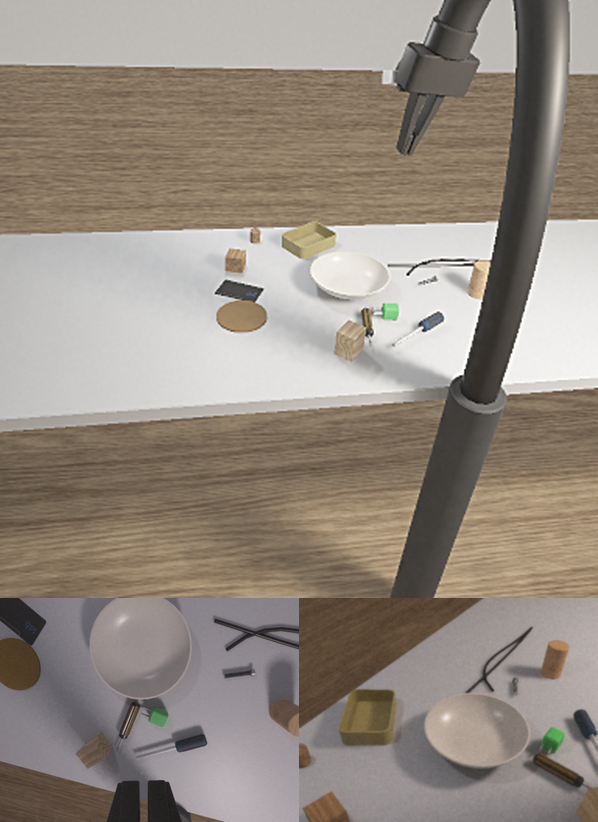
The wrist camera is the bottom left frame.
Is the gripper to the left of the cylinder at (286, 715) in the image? Yes.
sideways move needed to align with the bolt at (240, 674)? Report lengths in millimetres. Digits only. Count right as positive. 164
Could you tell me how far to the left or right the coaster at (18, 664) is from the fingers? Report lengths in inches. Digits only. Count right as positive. -9.0
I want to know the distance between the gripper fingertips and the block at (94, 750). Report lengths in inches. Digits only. 12.1
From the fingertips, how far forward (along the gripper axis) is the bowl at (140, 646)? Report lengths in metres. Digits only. 0.315
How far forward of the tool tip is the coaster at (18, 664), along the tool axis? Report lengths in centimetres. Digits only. 33.9
